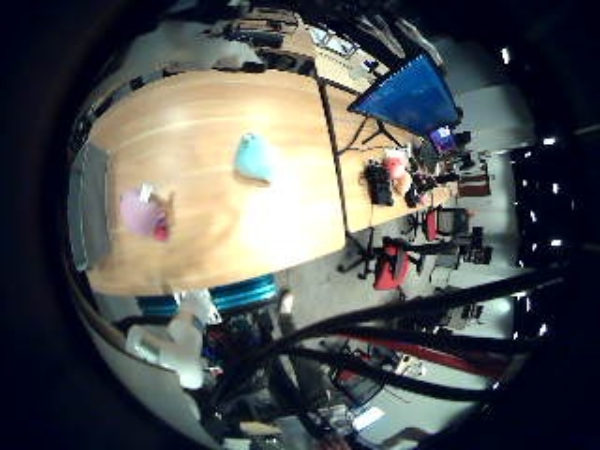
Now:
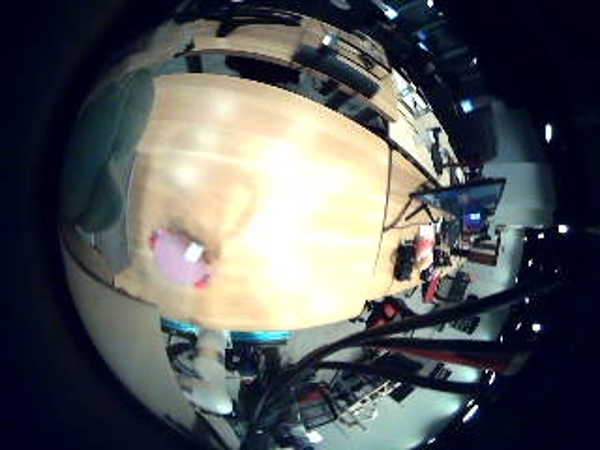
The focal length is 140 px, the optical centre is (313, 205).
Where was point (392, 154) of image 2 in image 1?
[326, 89]
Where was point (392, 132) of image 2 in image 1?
[321, 71]
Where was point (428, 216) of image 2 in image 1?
[391, 140]
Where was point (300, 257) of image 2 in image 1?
[247, 185]
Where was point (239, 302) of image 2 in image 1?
[201, 249]
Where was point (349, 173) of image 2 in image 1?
[276, 105]
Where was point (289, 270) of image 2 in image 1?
[239, 200]
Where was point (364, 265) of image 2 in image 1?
[324, 185]
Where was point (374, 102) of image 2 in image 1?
[284, 49]
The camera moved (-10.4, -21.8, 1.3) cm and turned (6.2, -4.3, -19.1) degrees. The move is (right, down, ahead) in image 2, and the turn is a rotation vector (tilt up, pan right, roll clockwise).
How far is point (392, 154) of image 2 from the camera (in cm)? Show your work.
Match in image 1: (326, 89)
Lens distortion: too large to triangulate
Depth by eye ≈ 61.5 cm
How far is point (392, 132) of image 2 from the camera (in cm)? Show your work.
Match in image 1: (321, 71)
Lens distortion: too large to triangulate
Depth by eye ≈ 62.1 cm
